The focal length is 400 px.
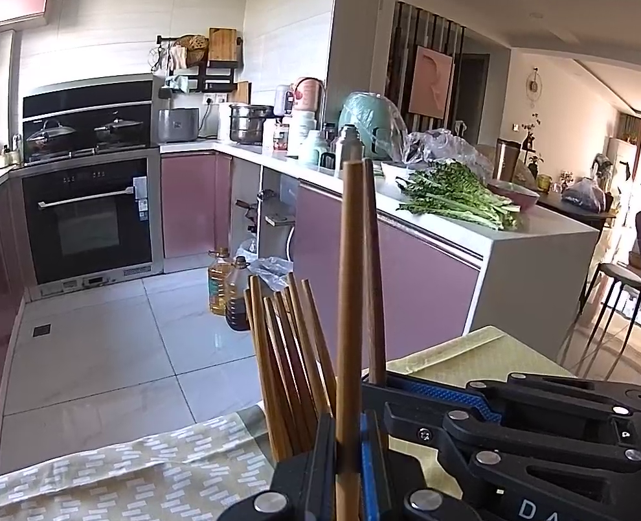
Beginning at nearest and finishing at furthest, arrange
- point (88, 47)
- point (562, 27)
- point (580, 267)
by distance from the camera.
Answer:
point (580, 267), point (88, 47), point (562, 27)

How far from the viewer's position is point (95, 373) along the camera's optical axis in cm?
146.1

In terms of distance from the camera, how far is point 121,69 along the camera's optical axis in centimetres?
223.4

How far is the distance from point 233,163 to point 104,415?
1413mm

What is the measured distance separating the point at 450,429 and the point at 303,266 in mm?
1401

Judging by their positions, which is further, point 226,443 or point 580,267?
point 580,267

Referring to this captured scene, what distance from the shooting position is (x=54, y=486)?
9.37 inches

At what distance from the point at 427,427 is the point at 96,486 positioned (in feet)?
0.945

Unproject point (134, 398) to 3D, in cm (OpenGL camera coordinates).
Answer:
(-73.4, -50.7, -136.3)

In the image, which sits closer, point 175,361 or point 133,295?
point 175,361

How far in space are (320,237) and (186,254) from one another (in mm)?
1360

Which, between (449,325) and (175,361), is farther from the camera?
(175,361)

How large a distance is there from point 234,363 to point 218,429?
1.346 m

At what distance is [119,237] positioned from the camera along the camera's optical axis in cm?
215.5

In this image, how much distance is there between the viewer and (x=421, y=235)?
3.012 feet

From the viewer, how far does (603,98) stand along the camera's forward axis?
502.1cm

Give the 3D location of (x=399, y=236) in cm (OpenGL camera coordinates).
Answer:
(19.7, 6.1, -98.7)

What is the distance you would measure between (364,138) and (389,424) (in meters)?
1.702

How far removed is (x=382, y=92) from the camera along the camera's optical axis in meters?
3.448

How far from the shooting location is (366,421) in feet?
0.360

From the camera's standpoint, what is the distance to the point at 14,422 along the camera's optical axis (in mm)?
1114

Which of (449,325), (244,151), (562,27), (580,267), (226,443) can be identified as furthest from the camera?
(562,27)

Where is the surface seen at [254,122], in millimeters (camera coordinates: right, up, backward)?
(-356, 751, -2055)
